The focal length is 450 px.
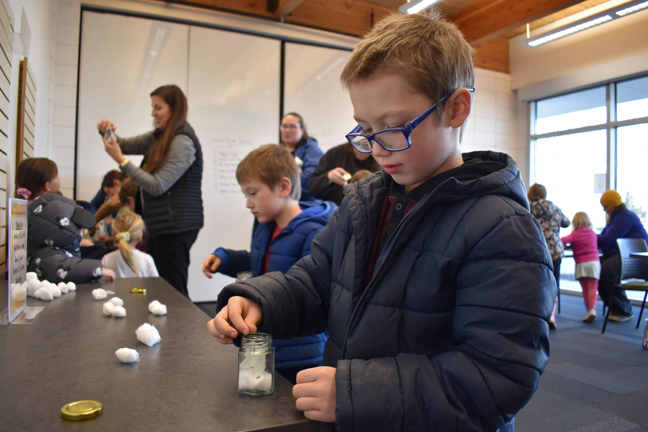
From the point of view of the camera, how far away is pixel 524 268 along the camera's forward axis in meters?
0.66

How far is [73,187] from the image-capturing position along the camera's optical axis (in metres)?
4.18

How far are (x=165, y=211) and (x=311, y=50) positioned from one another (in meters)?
3.44

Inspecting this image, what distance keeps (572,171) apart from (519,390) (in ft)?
22.0

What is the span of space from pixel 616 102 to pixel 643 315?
272 cm

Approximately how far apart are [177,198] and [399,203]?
2.03 meters

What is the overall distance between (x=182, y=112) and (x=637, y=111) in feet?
18.3

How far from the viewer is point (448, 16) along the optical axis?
6.06m

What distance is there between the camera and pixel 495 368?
62 centimetres

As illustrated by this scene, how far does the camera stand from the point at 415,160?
0.81 m

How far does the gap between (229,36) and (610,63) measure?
4.68 meters

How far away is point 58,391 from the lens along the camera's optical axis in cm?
65

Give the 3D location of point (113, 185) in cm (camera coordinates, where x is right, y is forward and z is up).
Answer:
(-174, 374, 25)

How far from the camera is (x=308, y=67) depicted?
5.33m

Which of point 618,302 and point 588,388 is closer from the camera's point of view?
point 588,388

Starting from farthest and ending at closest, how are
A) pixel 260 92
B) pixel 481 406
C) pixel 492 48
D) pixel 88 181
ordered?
1. pixel 492 48
2. pixel 260 92
3. pixel 88 181
4. pixel 481 406

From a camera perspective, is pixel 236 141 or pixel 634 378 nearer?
pixel 634 378

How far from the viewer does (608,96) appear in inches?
231

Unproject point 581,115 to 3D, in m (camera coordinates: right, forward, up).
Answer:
(3.55, 6.23, 1.39)

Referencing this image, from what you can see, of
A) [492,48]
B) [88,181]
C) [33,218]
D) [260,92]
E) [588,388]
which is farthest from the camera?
[492,48]

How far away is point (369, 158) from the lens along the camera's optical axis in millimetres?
2933

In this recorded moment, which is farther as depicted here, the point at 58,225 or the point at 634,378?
the point at 634,378

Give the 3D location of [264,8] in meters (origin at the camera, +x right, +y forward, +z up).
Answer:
(-0.67, 5.07, 2.33)
